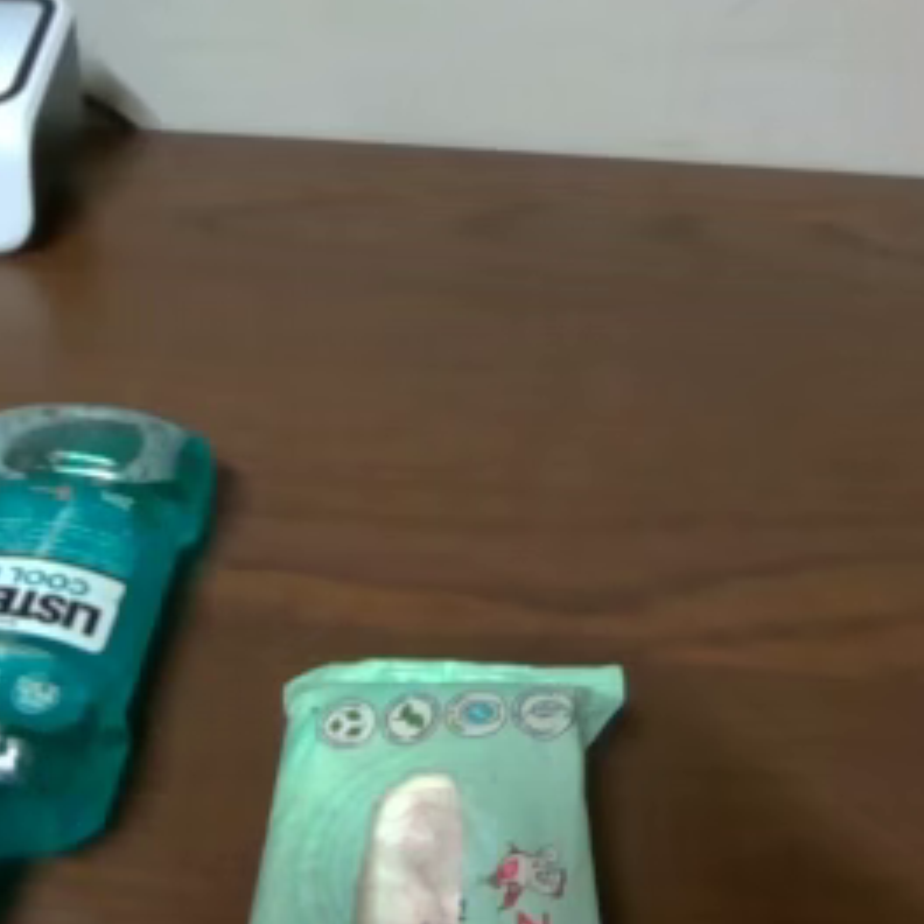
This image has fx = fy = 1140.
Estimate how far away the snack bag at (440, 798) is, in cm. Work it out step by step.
Physical size ≈ 6.4 cm
Edges: (278, 798), (582, 798)
Size in the image = 582 - 278 = 304 px
Distance from the camera = focal length · physical size / size in the image = 1140 · 6.4 / 304 = 24.0 cm
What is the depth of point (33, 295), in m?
0.47
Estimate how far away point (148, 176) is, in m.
0.57
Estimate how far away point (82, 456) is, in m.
0.32
